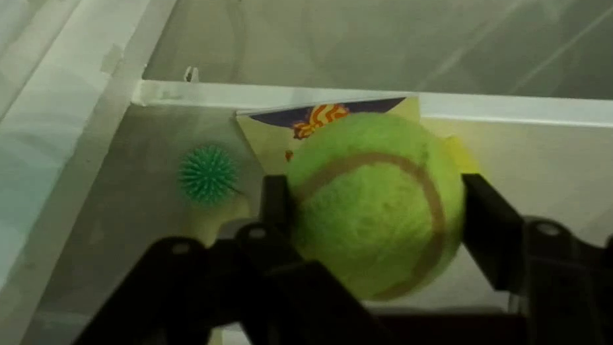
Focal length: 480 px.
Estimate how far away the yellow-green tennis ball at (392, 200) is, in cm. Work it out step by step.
True span ≈ 5.3 cm
Opposite edges: (296, 205), (464, 197)
Span in pixels = √((464 - 296)² + (205 - 197)²) = 168 px
Distance = focal length · true span / span in pixels = 480 · 5.3 / 168 = 15.1 cm
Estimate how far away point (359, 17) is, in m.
0.54
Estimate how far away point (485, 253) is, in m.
0.14
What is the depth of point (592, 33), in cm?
51.5
